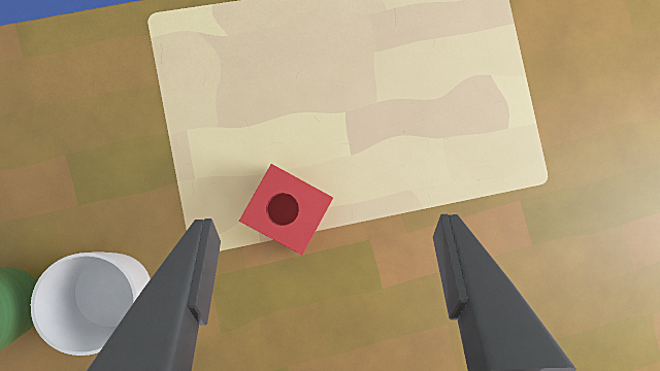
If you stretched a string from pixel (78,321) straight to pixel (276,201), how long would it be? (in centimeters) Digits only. 20.5
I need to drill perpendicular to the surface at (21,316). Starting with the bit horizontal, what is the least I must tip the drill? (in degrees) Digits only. 7
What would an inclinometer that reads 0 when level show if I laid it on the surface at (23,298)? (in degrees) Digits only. 83
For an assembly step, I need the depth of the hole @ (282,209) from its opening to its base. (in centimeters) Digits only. 2.7
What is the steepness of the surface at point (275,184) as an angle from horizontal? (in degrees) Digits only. 0
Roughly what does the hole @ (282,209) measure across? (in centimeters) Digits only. 2.9
